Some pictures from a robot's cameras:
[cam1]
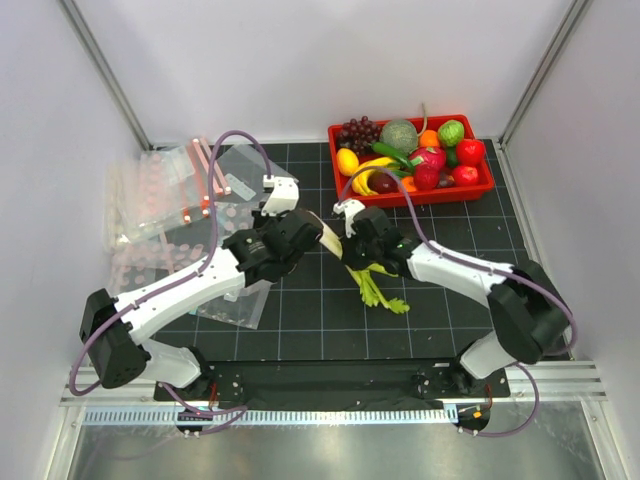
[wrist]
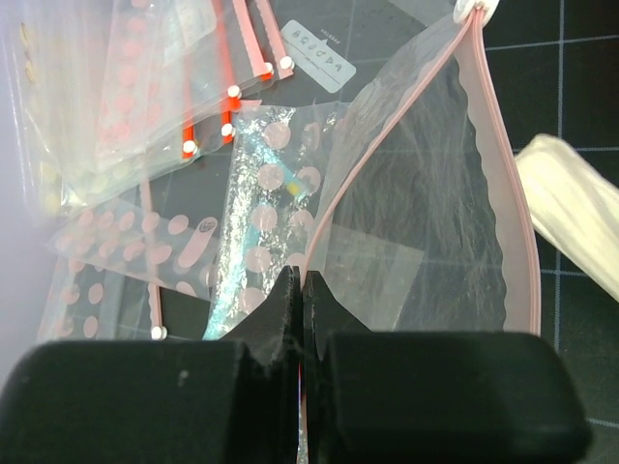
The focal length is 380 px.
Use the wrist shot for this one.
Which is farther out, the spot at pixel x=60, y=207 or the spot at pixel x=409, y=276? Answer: The spot at pixel x=60, y=207
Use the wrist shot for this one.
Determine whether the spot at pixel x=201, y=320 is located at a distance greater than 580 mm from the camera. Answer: No
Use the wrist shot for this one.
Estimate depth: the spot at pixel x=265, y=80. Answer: 443 mm
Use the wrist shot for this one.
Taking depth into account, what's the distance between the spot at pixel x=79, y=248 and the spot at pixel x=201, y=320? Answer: 198 mm
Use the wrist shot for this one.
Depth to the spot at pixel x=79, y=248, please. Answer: 470 mm
